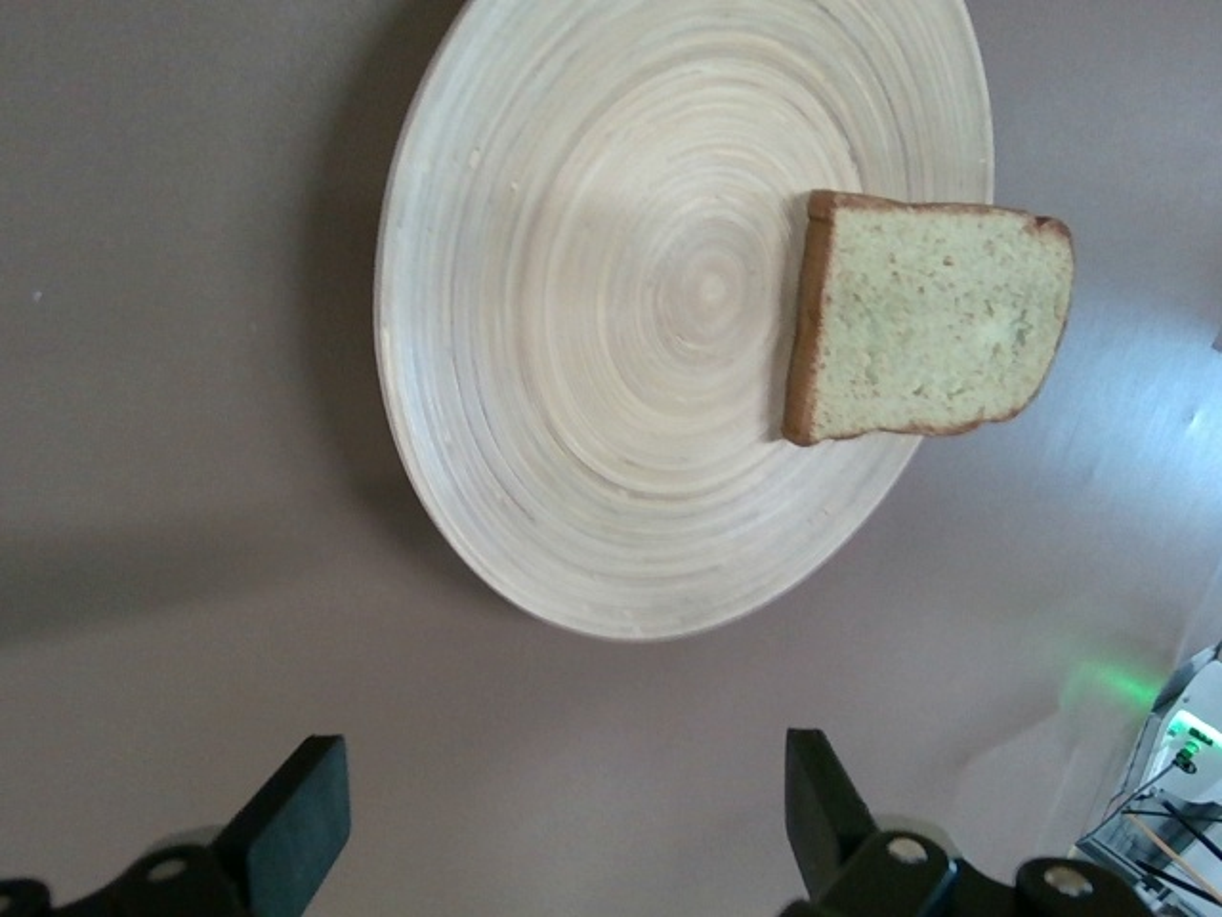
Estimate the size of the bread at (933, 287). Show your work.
Physical size: about 10.9 cm
Endpoints: (920, 432), (941, 206)
Size in pixels = sqrt((941 - 920)^2 + (432 - 206)^2) = 227 px
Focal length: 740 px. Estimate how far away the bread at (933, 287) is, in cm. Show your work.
Depth = focal length * physical size / size in pixels = 740 * 10.9 / 227 = 35.5 cm
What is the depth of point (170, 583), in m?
0.255
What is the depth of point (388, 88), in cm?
23.8
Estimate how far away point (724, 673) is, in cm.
44.7
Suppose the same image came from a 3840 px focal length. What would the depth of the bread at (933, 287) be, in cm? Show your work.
Depth = focal length * physical size / size in pixels = 3840 * 10.9 / 227 = 184.4 cm
